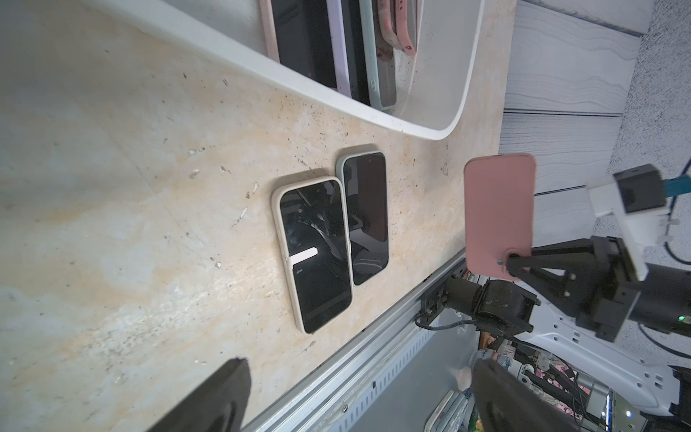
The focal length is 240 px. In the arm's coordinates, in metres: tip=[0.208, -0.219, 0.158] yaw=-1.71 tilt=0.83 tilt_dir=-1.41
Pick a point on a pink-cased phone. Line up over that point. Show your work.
Pink-cased phone: pixel (387, 24)
Spot straight below the gripper: (223, 264)
Gap right in the image ~ 0.141 m
Gap up in the image ~ 0.182 m
Image right, in the arm's axes = (cos(yaw), sin(yaw)) = (cos(-1.71), sin(-1.71)) = (-0.139, -0.990)
Image up, in the arm's axes = (-sin(yaw), cos(yaw)) = (0.990, -0.139)
Move = gap right * image right + gap up * image up = 0.141 * (-0.139, -0.990) + 0.182 * (0.990, -0.139) = (0.161, -0.165) m
New position = tip + move = (0.208, -0.219) + (0.161, -0.165) = (0.369, -0.384) m
Length of the move = sqrt(0.161**2 + (-0.165)**2) = 0.231 m
Lined up to begin with (within 0.02 m)? 0.231 >= 0.02, so no
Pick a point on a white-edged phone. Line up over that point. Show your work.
White-edged phone: pixel (308, 204)
Spot straight below the gripper: (223, 264)
Gap right in the image ~ 0.074 m
Gap up in the image ~ 0.037 m
Image right, in the arm's axes = (cos(yaw), sin(yaw)) = (cos(-1.71), sin(-1.71)) = (-0.139, -0.990)
Image up, in the arm's axes = (-sin(yaw), cos(yaw)) = (0.990, -0.139)
Move = gap right * image right + gap up * image up = 0.074 * (-0.139, -0.990) + 0.037 * (0.990, -0.139) = (0.026, -0.078) m
New position = tip + move = (0.208, -0.219) + (0.026, -0.078) = (0.234, -0.297) m
Length of the move = sqrt(0.026**2 + (-0.078)**2) = 0.082 m
Lined up to begin with (within 0.02 m)? 0.082 >= 0.02, so no
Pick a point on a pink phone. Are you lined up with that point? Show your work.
Pink phone: pixel (497, 177)
Spot straight below the gripper: (223, 264)
Gap right in the image ~ 0.259 m
Gap up in the image ~ 0.056 m
Image right, in the arm's axes = (cos(yaw), sin(yaw)) = (cos(-1.71), sin(-1.71)) = (-0.139, -0.990)
Image up, in the arm's axes = (-sin(yaw), cos(yaw)) = (0.990, -0.139)
Move = gap right * image right + gap up * image up = 0.259 * (-0.139, -0.990) + 0.056 * (0.990, -0.139) = (0.019, -0.264) m
New position = tip + move = (0.208, -0.219) + (0.019, -0.264) = (0.227, -0.483) m
Length of the move = sqrt(0.019**2 + (-0.264)**2) = 0.265 m
Lined up (within 0.02 m)? 0.265 >= 0.02, so no
